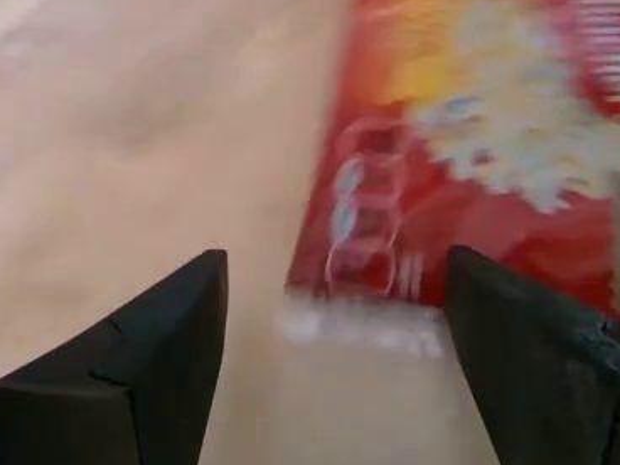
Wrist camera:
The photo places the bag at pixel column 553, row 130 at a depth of 11.8cm.
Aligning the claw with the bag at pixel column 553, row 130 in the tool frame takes 4.7cm to the right and 2.6cm up.
